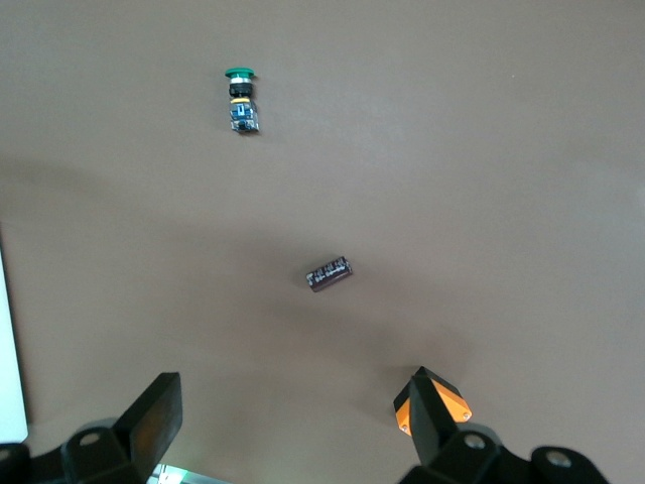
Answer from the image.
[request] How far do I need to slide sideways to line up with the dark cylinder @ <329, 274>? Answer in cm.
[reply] right by 2.0 cm
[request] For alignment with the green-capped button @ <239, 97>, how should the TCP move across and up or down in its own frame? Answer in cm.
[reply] left by 9.8 cm and up by 21.0 cm
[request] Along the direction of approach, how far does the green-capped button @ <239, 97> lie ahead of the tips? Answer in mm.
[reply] 374 mm
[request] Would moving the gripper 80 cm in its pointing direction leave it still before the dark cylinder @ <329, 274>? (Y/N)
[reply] N
